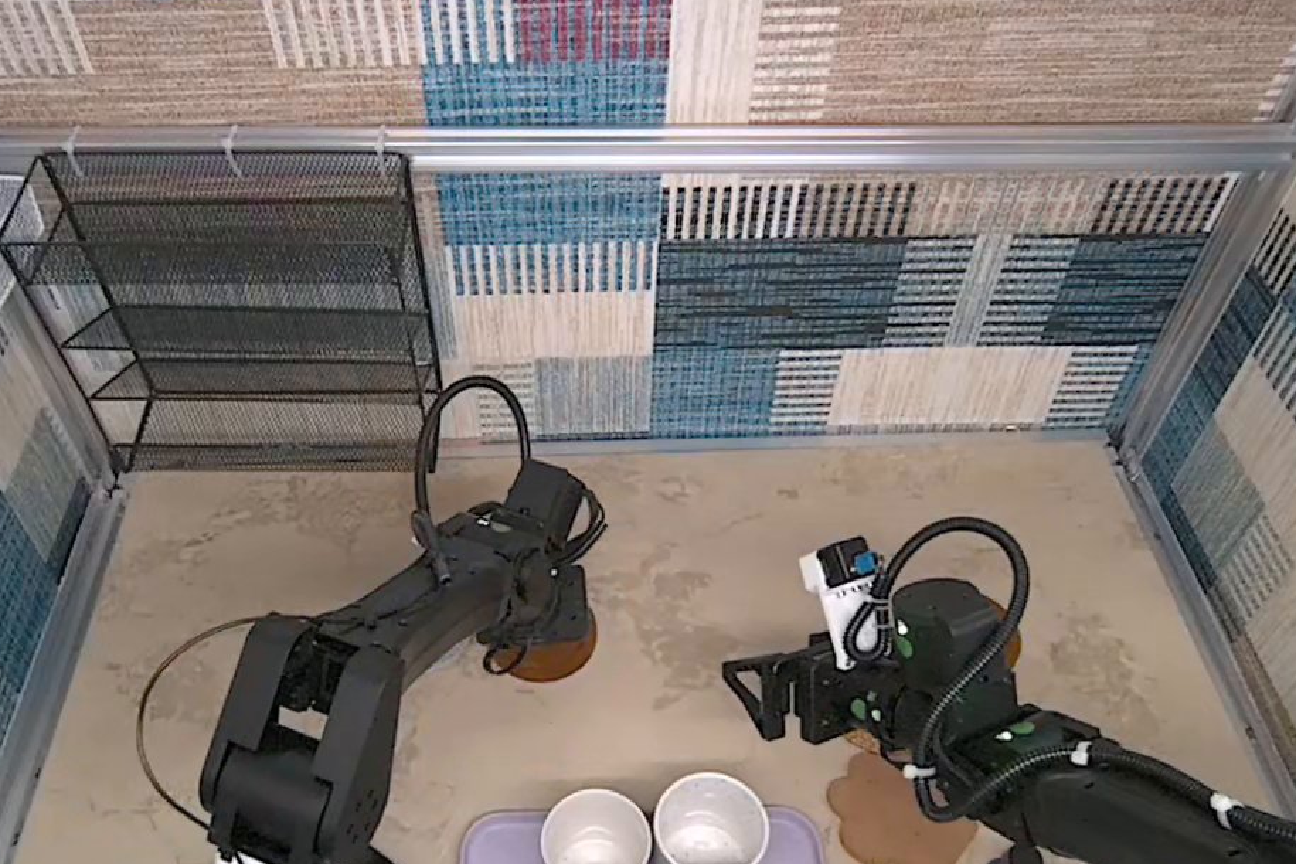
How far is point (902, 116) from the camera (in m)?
0.968
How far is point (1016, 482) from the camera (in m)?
1.212
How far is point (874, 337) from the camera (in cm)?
116.8
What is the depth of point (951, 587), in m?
0.724
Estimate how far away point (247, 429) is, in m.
1.234
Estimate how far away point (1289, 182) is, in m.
0.982
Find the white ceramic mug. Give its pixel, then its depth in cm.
(713, 826), 91.3 cm
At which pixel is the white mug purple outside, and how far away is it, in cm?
(595, 842), 89.6 cm
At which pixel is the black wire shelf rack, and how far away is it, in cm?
(208, 312), 112.1 cm
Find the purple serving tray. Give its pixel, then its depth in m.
(497, 861), 0.912 m
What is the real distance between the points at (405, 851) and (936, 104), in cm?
80.7
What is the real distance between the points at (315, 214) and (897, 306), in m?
0.605
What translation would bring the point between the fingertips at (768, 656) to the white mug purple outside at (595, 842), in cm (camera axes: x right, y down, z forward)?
-14.4, 15.5, 0.2
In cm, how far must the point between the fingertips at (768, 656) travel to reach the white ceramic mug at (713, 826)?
15.4
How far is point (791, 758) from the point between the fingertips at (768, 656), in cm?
13.4
